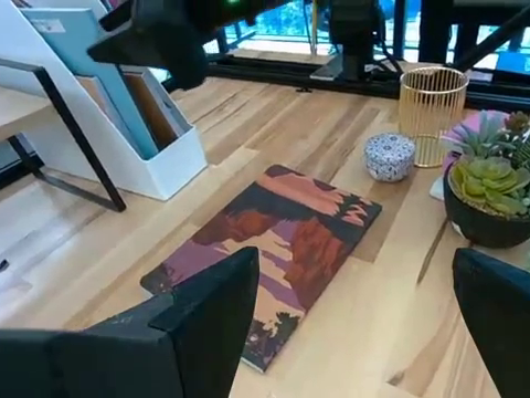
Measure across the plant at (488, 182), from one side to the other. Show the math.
True span: about 5.1 cm
Opposite edges: (485, 211), (492, 157)
Span in pixels = sqrt((492 - 485)^2 + (211 - 157)^2) = 54 px
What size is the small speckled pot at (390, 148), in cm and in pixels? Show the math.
True span: about 6.0 cm
Opposite edges: (364, 157), (413, 157)
Span in pixels = 413 - 364 = 49 px
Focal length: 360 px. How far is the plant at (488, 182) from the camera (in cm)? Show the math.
Depth = focal length * true span / span in pixels = 360 * 5.1 / 54 = 34.0 cm
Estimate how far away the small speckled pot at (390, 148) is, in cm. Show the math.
Depth = focal length * true span / span in pixels = 360 * 6.0 / 49 = 44.1 cm
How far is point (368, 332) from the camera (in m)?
0.309
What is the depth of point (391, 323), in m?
0.314
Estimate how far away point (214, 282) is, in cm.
7.9
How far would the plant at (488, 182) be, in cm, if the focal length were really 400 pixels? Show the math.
Depth = focal length * true span / span in pixels = 400 * 5.1 / 54 = 37.8 cm
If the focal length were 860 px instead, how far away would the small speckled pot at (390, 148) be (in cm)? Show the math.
Depth = focal length * true span / span in pixels = 860 * 6.0 / 49 = 105.3 cm
